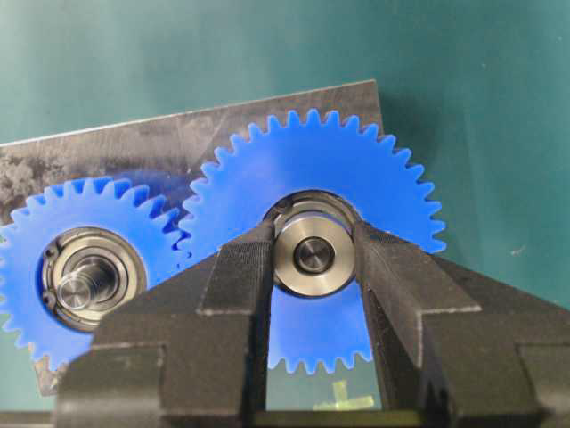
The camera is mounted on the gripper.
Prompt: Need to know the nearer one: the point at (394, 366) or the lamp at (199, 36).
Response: Not in view.

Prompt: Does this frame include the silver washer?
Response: Yes.

